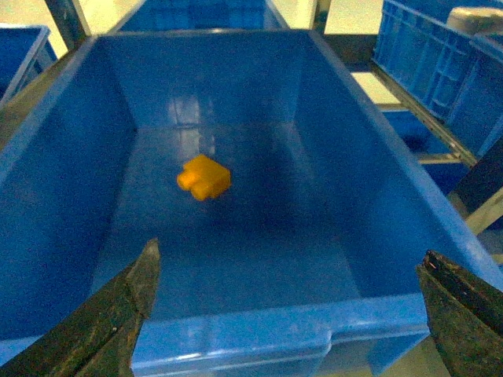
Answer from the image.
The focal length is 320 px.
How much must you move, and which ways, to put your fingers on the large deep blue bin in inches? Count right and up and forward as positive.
-0.8, -2.8, 1.1
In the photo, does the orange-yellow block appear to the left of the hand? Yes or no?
Yes
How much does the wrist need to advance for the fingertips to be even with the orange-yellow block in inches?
13.0
